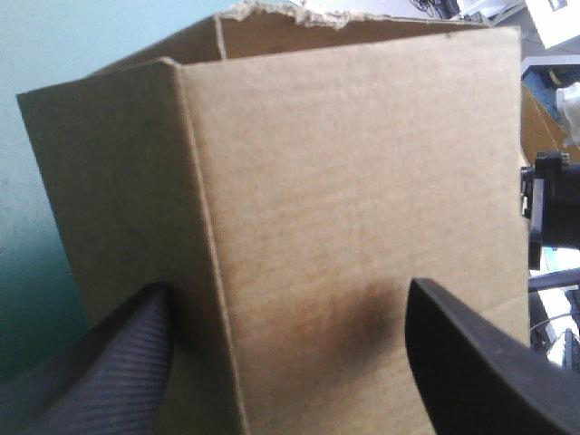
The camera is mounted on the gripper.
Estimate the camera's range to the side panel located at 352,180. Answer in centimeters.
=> 11.9cm.
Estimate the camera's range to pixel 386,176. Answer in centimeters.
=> 12.5cm.
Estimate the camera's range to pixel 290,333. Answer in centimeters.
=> 11.3cm.
